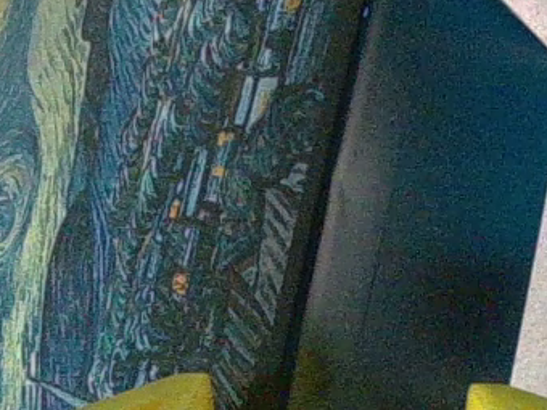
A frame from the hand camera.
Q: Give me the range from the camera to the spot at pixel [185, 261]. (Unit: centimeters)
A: 11.3 cm
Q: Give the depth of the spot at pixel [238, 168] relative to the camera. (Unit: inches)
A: 4.2 in
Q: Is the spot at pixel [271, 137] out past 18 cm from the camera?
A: no
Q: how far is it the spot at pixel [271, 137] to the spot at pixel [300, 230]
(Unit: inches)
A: 0.7 in
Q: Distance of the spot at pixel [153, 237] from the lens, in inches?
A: 4.8 in
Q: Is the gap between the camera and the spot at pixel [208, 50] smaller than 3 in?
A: no
